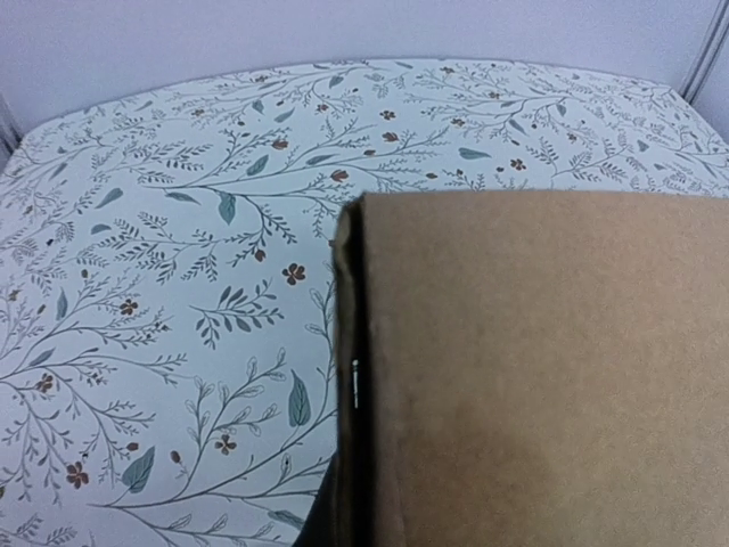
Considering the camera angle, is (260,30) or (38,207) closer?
(38,207)

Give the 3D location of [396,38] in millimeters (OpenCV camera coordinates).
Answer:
(48, -301, 448)

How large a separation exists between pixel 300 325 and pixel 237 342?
0.043 metres

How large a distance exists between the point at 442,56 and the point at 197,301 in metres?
0.448

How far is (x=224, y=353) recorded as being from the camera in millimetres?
235

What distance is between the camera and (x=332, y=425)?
211 millimetres

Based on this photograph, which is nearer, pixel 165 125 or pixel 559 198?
pixel 559 198

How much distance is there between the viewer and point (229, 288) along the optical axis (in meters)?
0.262

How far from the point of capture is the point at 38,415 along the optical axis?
197 mm

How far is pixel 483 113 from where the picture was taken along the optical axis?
15.55 inches

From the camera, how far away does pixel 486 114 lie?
0.395m

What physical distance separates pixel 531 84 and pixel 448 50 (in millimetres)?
123

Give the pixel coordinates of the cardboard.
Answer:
[547,365]

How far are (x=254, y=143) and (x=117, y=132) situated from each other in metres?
0.188

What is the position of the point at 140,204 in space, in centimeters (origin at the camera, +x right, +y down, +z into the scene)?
(-19.9, -5.7, 31.0)

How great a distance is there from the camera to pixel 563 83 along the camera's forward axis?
18.14 inches

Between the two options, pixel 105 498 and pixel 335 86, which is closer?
pixel 105 498

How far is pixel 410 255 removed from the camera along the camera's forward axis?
0.048 metres
